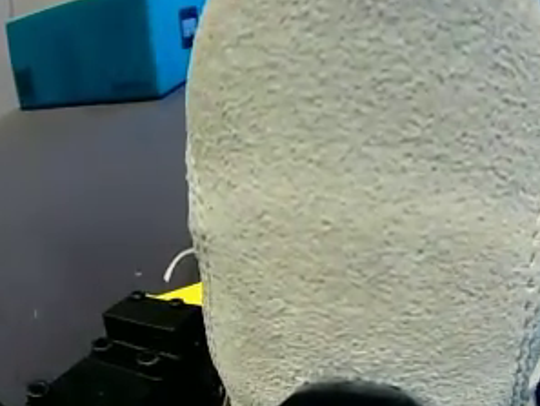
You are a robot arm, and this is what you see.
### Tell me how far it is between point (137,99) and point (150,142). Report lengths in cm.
16.4 cm

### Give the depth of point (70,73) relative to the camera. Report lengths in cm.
46.7 cm

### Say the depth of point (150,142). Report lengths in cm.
32.8 cm

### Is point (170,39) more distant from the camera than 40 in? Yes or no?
no

